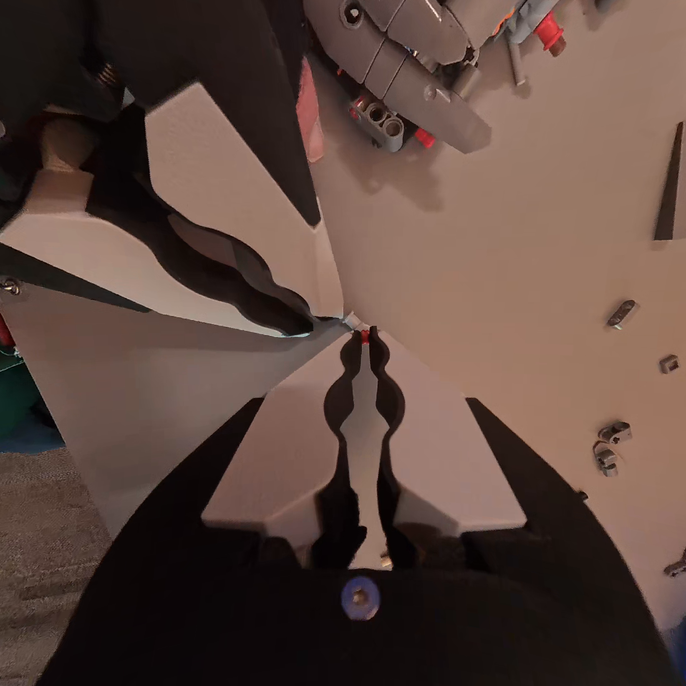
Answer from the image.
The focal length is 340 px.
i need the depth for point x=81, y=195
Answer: 8.7 centimetres
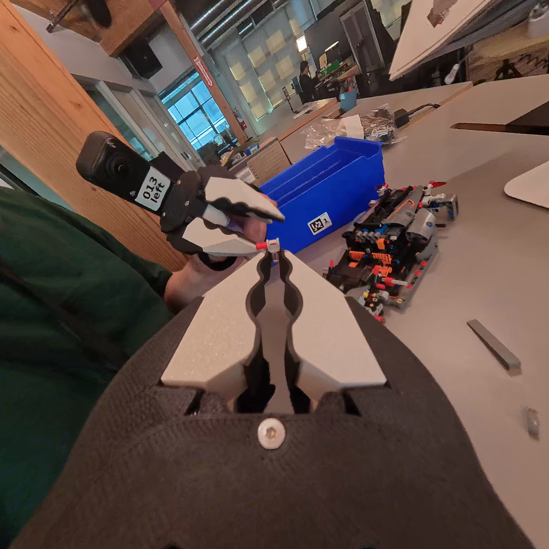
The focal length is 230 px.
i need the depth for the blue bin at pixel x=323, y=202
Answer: 40.7 centimetres
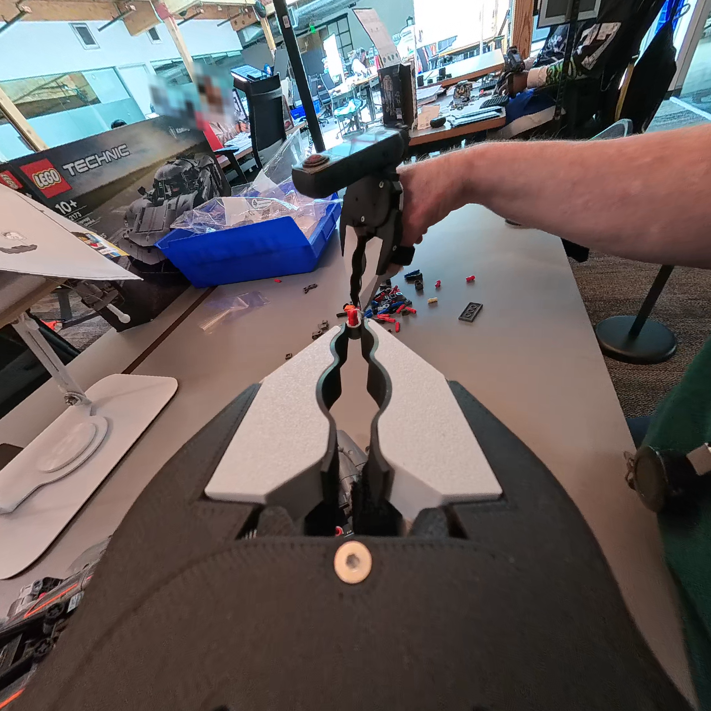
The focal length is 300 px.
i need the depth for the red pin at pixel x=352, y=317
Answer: 13.6 centimetres
